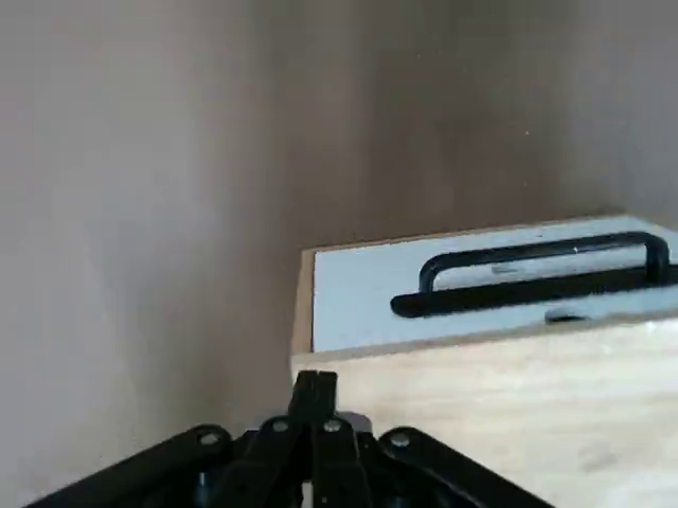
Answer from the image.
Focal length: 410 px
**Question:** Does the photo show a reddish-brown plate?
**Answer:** no

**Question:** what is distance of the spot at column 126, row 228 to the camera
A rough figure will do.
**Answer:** Somewhere near 41cm.

